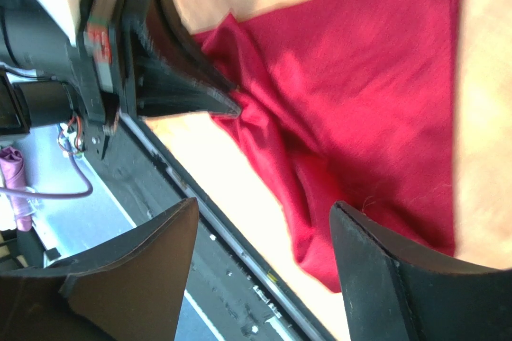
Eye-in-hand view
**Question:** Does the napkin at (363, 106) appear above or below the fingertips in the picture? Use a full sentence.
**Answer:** In the picture, the napkin at (363, 106) is above the fingertips.

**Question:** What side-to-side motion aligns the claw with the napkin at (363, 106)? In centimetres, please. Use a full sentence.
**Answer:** To be in line with the napkin at (363, 106), the fingertips should slide 6.6 cm to the right.

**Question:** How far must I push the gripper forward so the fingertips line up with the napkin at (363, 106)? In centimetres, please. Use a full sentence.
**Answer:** Along where the gripper points, the separation between its tips and the napkin at (363, 106) is 7.7 cm.

